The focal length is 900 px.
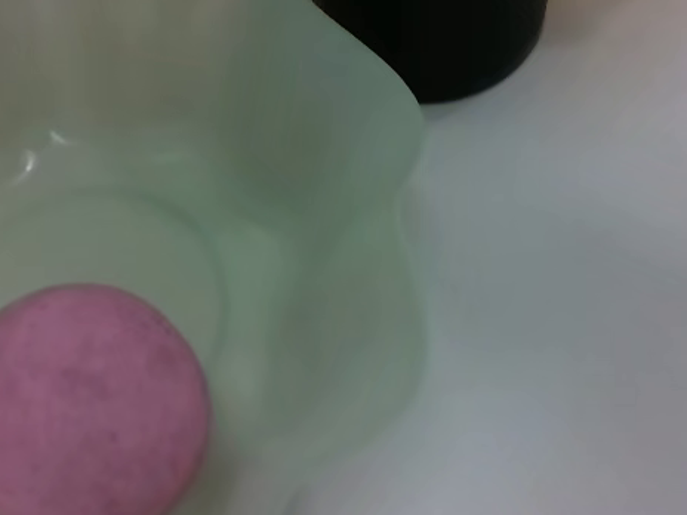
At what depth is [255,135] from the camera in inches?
11.13

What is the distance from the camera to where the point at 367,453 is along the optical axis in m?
0.254

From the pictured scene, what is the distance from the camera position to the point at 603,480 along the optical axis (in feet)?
0.808

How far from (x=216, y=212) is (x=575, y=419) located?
0.124 m

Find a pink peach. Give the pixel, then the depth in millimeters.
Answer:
[79,413], 207 millimeters

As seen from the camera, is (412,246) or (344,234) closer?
(344,234)

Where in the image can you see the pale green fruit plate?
(317, 204)

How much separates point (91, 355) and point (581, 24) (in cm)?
20.1

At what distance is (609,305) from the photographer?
26.7cm

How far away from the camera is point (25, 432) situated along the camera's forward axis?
0.205m

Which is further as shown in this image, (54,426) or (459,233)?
(459,233)

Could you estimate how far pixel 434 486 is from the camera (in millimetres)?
249

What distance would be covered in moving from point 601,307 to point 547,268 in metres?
0.019

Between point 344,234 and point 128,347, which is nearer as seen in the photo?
point 128,347

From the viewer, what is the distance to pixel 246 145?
0.287 m

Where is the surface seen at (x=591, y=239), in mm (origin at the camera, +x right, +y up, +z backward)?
(74, 6, -277)

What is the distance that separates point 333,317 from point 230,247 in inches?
2.09

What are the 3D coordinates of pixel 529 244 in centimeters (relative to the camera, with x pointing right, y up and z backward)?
(5.6, 0.4, -27.7)

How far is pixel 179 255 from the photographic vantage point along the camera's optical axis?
11.15 inches
